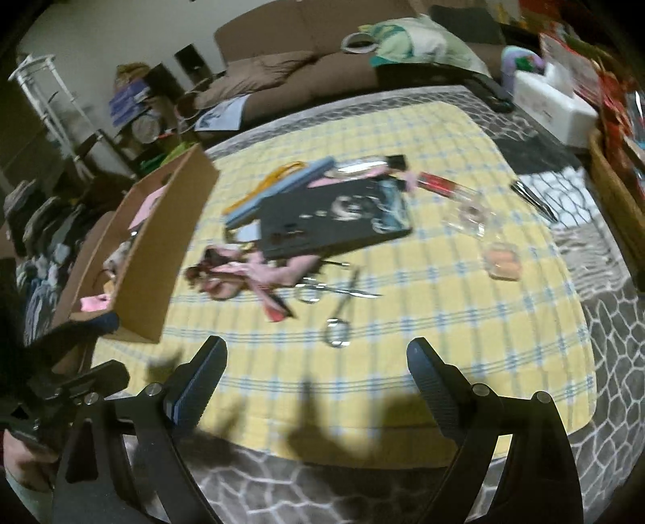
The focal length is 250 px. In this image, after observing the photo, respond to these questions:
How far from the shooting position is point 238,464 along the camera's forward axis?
165mm

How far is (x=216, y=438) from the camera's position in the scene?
185 mm

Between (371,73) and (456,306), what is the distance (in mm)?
959

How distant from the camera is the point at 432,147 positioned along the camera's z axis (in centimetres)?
30.2

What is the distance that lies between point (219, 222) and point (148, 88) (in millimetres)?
1749

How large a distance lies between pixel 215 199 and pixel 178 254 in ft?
0.42

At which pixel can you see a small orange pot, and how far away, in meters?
[504,262], 0.174 meters

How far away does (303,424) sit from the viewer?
0.17m

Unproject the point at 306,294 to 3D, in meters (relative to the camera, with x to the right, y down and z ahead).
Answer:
(-0.011, 0.027, 0.243)

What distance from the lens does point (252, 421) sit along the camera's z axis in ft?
0.61

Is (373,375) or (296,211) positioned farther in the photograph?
(296,211)

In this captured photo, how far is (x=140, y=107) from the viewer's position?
1134mm

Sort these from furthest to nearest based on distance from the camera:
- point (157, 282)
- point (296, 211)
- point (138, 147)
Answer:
1. point (138, 147)
2. point (157, 282)
3. point (296, 211)

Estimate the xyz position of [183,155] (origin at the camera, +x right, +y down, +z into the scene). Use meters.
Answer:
(-0.272, -0.227, 0.413)

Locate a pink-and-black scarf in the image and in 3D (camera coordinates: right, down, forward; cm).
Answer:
(238, 270), at (-7.9, 0.3, 24.0)

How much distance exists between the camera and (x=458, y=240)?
0.22 meters

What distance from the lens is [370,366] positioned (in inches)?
7.30

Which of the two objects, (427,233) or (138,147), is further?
(138,147)

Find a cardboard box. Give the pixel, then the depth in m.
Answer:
(161, 258), 0.305 m

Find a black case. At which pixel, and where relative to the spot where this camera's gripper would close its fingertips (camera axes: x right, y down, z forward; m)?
[335, 218], offset (0.017, -0.087, 0.122)

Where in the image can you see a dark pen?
[532,200]

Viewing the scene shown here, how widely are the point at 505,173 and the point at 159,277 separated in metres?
0.49
